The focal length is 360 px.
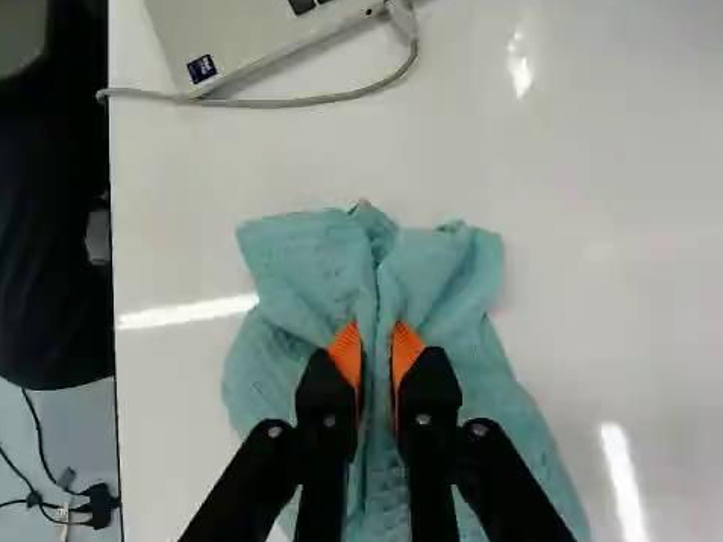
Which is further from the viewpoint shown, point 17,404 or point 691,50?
point 17,404

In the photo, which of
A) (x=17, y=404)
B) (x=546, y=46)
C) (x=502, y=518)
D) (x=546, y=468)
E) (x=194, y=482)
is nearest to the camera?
(x=502, y=518)

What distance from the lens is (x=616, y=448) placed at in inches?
7.60

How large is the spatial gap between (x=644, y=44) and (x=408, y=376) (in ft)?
0.904

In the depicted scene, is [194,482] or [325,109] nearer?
[194,482]

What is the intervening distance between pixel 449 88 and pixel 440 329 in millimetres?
164

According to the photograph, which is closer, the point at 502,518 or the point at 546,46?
the point at 502,518

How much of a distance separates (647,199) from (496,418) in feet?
0.539

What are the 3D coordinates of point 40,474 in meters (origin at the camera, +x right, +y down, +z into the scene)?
(-0.937, 0.595, 1.056)

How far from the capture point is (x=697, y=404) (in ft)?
0.628

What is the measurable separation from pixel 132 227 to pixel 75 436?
1.171 m

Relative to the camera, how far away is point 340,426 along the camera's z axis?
4.88 inches

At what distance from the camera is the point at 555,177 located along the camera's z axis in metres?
0.225

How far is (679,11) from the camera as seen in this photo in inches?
9.30

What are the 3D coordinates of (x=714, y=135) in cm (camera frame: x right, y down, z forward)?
(22.3, -8.6, 21.8)

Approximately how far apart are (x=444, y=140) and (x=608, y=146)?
0.103 m

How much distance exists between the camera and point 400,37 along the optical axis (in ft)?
0.837

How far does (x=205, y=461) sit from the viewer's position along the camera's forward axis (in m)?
0.220

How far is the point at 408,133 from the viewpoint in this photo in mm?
243

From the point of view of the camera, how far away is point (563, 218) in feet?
0.722

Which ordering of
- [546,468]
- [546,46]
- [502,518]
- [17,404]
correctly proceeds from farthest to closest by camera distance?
1. [17,404]
2. [546,46]
3. [546,468]
4. [502,518]

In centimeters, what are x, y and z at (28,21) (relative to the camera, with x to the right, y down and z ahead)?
(-35.7, -26.7, 38.7)

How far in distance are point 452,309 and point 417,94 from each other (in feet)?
0.492
